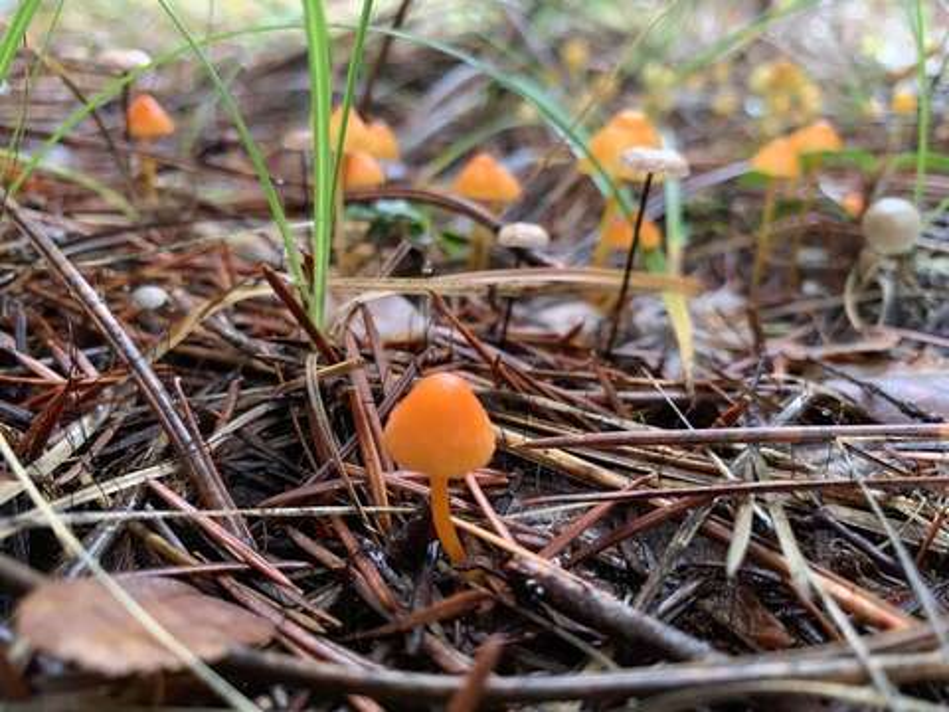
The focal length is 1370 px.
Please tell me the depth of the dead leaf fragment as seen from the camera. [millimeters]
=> ~148 millimeters
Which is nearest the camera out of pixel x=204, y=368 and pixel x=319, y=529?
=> pixel x=319, y=529
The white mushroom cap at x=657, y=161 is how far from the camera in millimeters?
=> ~234 millimeters
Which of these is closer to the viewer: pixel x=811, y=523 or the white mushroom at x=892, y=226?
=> pixel x=811, y=523
